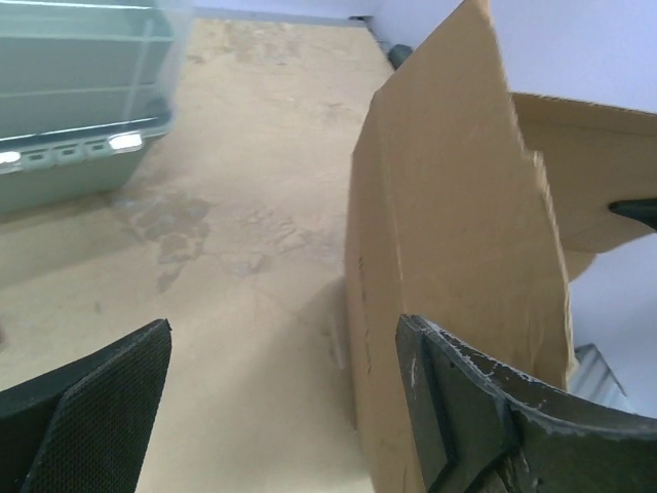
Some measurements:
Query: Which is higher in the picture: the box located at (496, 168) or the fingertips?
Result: the box located at (496, 168)
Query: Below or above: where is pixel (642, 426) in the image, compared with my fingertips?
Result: below
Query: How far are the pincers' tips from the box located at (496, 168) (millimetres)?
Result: about 89 millimetres
